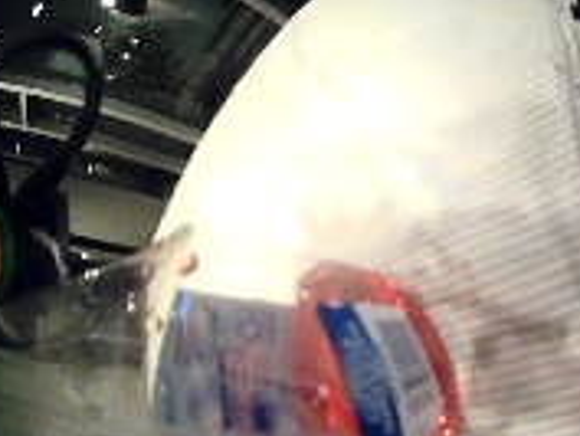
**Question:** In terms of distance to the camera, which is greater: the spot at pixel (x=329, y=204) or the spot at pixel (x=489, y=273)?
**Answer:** the spot at pixel (x=329, y=204)

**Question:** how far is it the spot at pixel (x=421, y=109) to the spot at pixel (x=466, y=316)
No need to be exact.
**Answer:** 6 inches

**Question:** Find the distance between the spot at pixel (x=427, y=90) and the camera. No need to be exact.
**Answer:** 7 inches

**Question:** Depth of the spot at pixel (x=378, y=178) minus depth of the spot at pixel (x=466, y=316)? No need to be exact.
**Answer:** 3 inches

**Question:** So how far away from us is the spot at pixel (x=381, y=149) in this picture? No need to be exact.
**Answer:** 7 inches

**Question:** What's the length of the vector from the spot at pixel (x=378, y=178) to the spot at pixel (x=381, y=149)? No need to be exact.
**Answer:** 1 inch

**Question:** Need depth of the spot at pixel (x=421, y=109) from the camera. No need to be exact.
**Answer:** 7 inches

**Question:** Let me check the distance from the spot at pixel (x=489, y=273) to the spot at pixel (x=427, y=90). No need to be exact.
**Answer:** 5 inches

